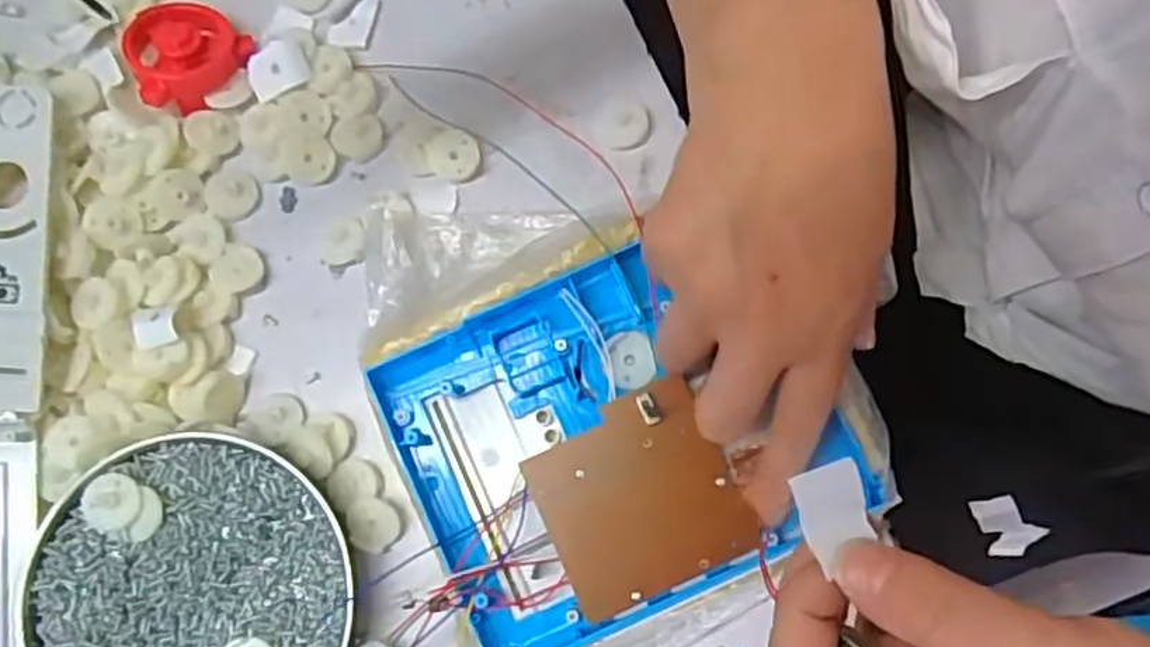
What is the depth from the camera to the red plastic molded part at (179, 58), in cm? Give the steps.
Edge pixels: (120, 50), (256, 50)
Actual size parallel to the image plane ~ 6.2 cm
Size in pixels = 256 - 120 = 136 px
Focal length ~ 830 px
Distance = focal length * actual size / size in pixels = 830 * 6.2 / 136 = 37.8 cm
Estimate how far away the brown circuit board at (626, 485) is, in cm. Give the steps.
Edge pixels: (549, 539), (725, 458)
Actual size parallel to the image plane ~ 7.5 cm
Size in pixels = sqrt((725 - 549)**2 + (539 - 458)**2) = 194 px
Distance = focal length * actual size / size in pixels = 830 * 7.5 / 194 = 32.1 cm
